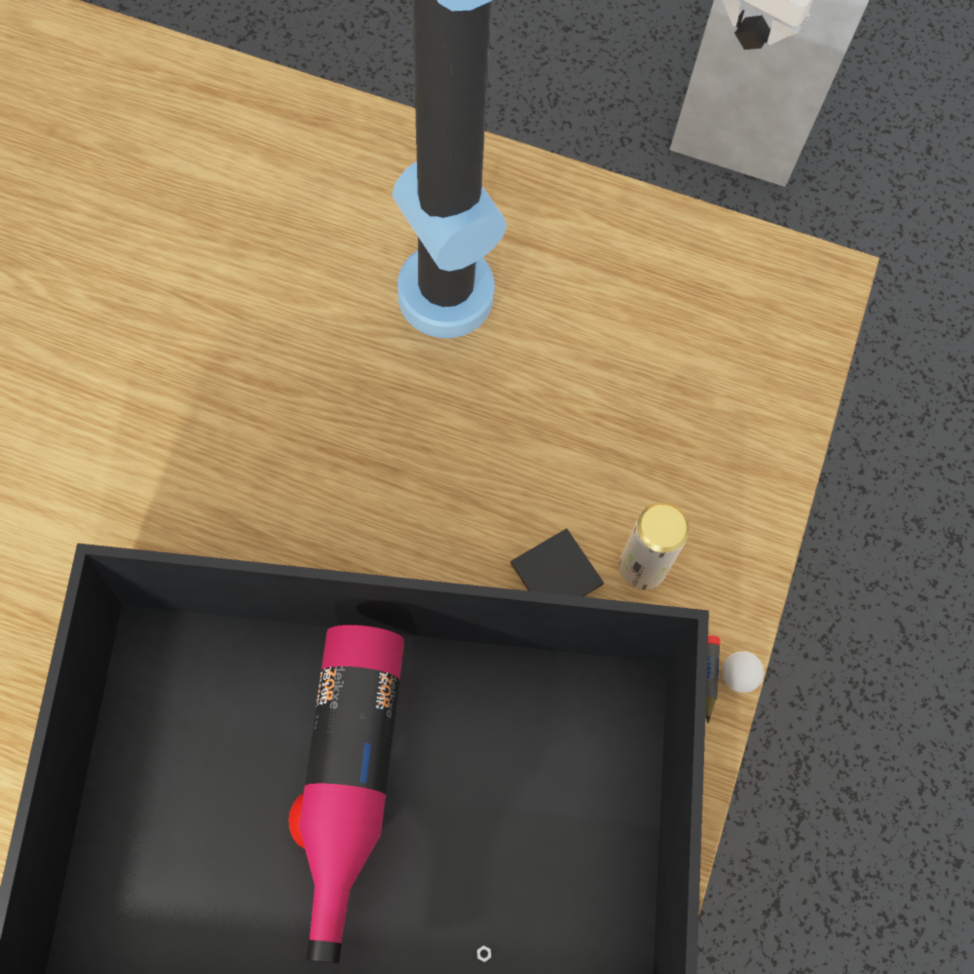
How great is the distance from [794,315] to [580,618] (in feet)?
1.701

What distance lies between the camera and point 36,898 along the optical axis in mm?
1206

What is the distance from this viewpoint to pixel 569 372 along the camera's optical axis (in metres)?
1.530

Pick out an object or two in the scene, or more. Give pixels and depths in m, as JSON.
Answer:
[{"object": "ball", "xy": [742, 671], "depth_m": 1.366}, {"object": "bottle", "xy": [348, 770], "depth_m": 1.209}]

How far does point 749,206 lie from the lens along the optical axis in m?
2.414

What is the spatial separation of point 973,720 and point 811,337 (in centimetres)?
84.1

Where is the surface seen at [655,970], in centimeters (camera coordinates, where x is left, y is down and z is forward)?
(-16.2, 46.8, 128.0)

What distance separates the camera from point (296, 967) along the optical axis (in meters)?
1.275

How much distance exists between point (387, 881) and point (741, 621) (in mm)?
463

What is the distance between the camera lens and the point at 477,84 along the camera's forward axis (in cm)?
116.3

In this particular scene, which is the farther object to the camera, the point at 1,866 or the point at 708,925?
the point at 708,925

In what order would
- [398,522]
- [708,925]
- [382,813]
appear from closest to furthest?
[382,813]
[398,522]
[708,925]

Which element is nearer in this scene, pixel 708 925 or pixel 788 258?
pixel 788 258

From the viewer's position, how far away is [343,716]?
48.35 inches

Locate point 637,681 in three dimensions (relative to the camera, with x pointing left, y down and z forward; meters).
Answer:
(-0.159, 0.205, 1.396)

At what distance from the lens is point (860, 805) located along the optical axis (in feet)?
6.635

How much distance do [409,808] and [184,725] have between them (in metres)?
0.246

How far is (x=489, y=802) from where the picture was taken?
1.342 metres
